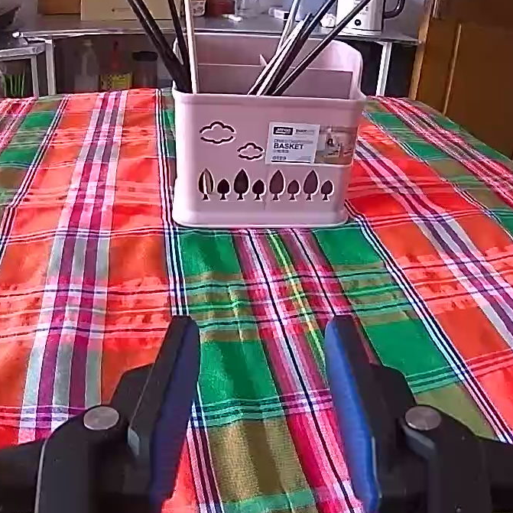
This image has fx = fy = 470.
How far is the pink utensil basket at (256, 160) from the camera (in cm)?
36.1
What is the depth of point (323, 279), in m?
0.33
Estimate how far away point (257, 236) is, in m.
0.37
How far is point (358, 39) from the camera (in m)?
1.32
